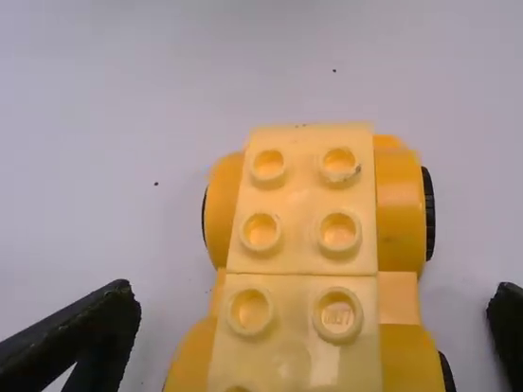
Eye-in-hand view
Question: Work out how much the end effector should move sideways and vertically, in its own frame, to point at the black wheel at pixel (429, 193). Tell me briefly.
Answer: It's 0.031 metres right and 0.024 metres up.

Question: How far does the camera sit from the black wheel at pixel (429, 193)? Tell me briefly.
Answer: Somewhere near 0.097 metres.

